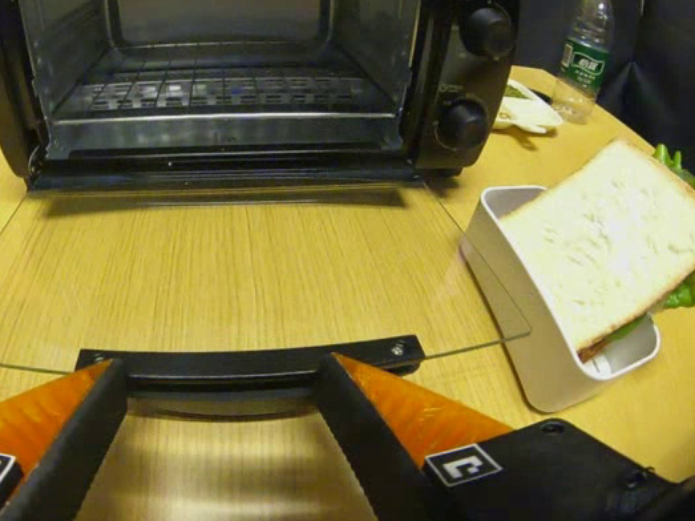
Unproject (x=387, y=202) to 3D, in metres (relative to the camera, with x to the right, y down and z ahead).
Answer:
(0.029, -0.045, 0.296)

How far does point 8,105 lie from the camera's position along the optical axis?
17.1cm

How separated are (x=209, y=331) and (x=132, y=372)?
6.4 centimetres

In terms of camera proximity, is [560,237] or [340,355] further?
[560,237]

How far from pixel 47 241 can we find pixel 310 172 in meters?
0.18

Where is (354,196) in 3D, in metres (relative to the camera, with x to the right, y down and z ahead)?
(0.005, -0.051, 0.296)

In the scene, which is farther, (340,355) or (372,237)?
(372,237)

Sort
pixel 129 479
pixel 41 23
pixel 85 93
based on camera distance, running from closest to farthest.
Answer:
pixel 129 479
pixel 41 23
pixel 85 93

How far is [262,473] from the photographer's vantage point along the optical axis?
0.16m

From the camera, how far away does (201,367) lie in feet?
0.48

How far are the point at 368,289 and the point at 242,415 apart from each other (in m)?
0.10

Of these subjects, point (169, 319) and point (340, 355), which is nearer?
point (340, 355)

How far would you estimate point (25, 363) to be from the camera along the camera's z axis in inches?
6.27

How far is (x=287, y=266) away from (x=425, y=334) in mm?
89

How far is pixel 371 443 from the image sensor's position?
0.11 metres

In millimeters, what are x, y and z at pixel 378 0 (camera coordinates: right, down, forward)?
(35, -204, 251)

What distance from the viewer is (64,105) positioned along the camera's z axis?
0.22 meters

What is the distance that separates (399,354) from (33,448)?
0.441 ft

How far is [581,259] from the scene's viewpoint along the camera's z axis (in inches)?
8.19

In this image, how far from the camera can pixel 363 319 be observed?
0.22 m

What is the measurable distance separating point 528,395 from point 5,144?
1.125 ft

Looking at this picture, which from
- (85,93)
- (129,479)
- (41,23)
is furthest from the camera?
(85,93)

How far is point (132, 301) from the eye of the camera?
0.664ft
